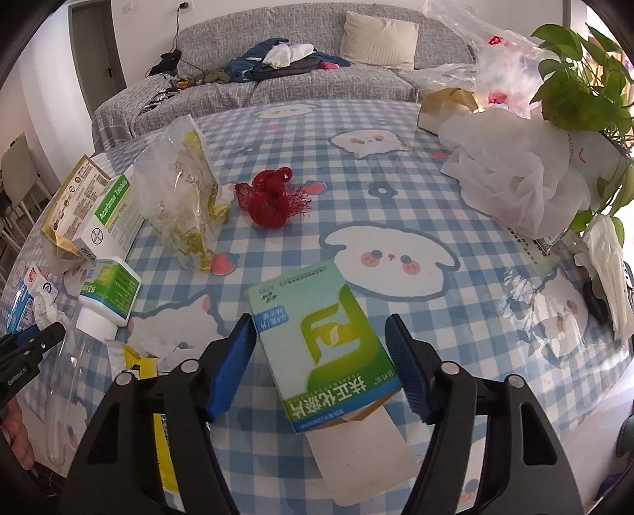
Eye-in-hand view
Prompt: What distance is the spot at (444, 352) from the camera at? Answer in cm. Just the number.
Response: 13.8

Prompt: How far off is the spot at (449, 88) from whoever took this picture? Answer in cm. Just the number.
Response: 28.2

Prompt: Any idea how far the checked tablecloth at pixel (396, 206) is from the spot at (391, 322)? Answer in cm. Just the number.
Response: 14.6

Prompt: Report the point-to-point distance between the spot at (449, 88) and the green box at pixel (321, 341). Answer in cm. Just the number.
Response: 41.0

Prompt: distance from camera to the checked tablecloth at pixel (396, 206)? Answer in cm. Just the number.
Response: 22.2

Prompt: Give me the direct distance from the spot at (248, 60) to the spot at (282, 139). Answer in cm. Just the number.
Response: 98.9

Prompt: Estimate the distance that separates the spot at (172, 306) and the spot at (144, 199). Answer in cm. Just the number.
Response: 10.1

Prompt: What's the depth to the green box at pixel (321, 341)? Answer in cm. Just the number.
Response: 10.0

